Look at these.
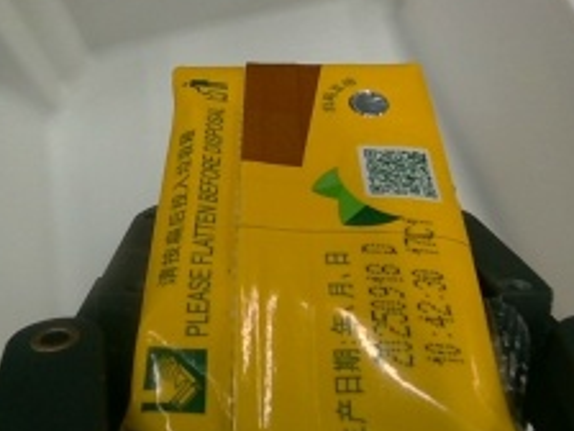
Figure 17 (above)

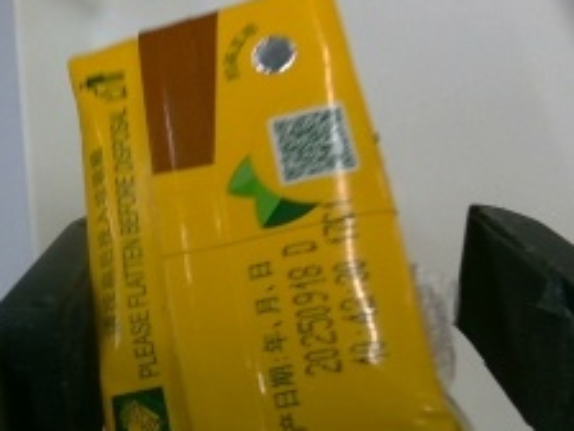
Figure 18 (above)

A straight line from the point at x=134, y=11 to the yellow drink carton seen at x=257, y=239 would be 18.2 cm long.
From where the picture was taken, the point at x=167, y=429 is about 6.3 cm away.
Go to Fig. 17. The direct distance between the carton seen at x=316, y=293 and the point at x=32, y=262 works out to 17.2 cm.
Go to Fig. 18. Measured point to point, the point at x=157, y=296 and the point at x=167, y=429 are 1.6 cm apart.
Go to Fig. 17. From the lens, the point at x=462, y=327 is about 7.1 cm away.
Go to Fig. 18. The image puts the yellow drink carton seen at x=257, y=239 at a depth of 6.8 cm.
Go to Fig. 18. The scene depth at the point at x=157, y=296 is 6.7 cm.
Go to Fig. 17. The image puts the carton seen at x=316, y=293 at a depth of 7.3 cm.
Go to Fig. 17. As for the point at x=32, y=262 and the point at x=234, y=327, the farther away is the point at x=32, y=262.
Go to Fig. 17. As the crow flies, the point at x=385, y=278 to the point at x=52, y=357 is 4.3 cm.
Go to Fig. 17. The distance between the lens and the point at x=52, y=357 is 6.6 cm.
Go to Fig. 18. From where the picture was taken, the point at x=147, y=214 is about 7.1 cm away.
